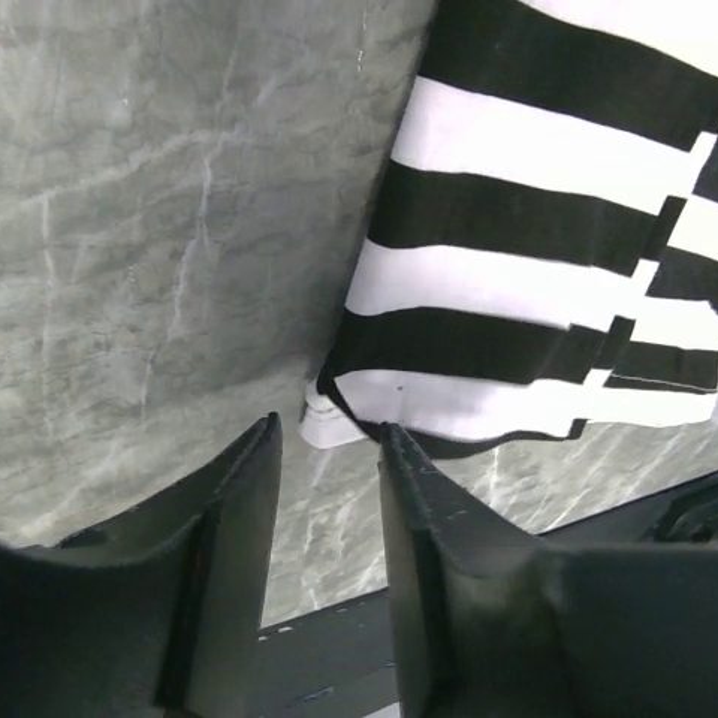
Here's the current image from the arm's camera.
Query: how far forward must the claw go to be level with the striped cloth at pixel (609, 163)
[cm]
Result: In the pointing direction, the distance still to close between the jaws and the striped cloth at pixel (609, 163) is 5.9 centimetres.
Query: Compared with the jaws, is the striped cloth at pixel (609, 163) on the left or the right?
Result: Horizontally, the striped cloth at pixel (609, 163) is offset from the gripper to the right.
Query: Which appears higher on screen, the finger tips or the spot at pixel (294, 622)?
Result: In the picture, the finger tips appear higher than the spot at pixel (294, 622).
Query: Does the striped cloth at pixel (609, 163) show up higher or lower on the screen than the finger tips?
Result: In the image, the striped cloth at pixel (609, 163) appears higher than the finger tips.
